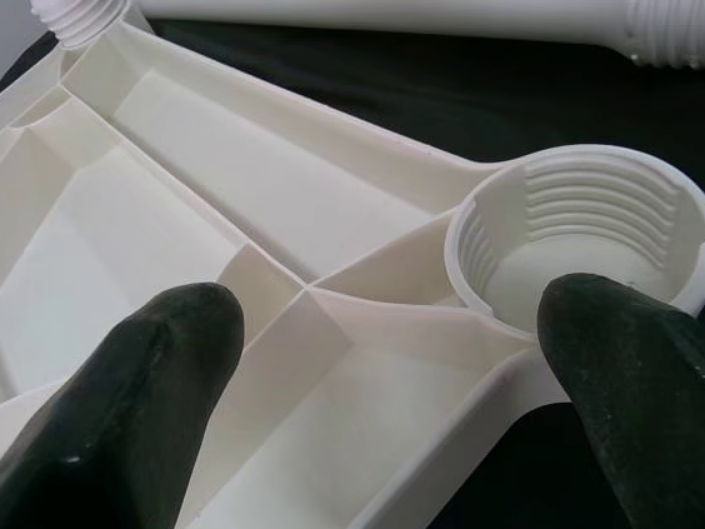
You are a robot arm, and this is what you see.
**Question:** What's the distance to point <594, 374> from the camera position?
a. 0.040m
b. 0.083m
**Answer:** b.

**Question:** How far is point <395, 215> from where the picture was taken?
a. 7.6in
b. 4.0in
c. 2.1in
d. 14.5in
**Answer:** a.

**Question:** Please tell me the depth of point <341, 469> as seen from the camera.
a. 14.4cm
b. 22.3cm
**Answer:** a.

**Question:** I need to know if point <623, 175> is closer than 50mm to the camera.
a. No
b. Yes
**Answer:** a.

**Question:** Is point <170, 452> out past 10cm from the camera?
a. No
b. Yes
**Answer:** a.

